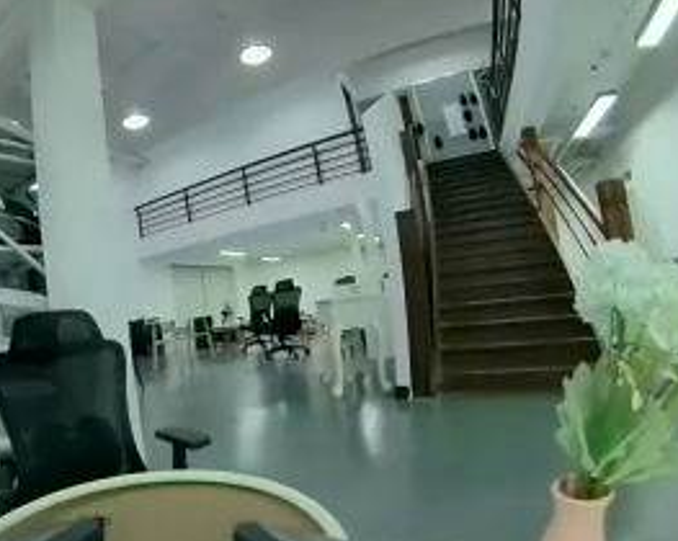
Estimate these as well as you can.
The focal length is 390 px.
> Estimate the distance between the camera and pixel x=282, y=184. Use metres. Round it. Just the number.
6.2
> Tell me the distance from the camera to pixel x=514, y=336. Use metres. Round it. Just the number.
3.1
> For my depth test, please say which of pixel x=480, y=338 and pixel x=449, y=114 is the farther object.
pixel x=449, y=114
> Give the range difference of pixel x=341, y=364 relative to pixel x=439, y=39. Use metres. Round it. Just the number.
-2.8
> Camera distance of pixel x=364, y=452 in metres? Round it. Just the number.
2.0
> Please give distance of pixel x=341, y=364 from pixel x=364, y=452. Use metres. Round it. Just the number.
1.0
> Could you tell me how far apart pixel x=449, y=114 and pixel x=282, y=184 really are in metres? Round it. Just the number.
2.8
